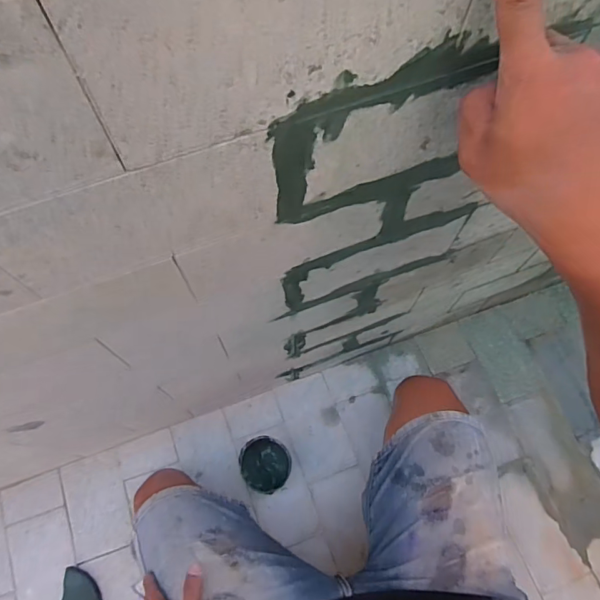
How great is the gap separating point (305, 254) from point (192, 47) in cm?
24.6

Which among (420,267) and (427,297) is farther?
(427,297)

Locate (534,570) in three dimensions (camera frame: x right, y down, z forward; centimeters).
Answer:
(39.3, 45.7, 76.8)

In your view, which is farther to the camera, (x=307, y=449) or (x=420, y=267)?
(x=307, y=449)

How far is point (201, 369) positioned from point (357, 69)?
47.3 centimetres

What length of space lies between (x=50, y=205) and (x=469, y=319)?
0.851 m

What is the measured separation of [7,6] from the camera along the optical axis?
0.173m

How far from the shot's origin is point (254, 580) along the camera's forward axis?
21.36 inches

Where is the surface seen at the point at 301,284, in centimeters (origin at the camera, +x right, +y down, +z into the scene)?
(0.1, -1.7, 50.3)

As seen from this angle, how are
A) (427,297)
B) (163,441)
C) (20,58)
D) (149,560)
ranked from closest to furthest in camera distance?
(20,58)
(149,560)
(427,297)
(163,441)

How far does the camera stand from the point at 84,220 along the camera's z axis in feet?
0.935

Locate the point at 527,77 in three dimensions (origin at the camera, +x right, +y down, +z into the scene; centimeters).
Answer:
(11.2, -10.9, 23.8)

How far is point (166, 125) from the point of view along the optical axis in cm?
24.7

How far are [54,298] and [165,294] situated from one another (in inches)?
3.57

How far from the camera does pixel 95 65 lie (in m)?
0.205

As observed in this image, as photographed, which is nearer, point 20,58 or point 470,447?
point 20,58

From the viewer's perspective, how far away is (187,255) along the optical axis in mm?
364

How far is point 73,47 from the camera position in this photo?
0.194 meters

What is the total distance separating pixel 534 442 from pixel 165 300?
75.9cm

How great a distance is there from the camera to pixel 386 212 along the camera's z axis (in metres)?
0.433

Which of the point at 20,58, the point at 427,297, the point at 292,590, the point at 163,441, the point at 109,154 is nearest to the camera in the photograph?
the point at 20,58

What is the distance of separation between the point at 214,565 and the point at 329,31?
0.577 m

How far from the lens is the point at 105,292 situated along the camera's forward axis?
36.0 cm
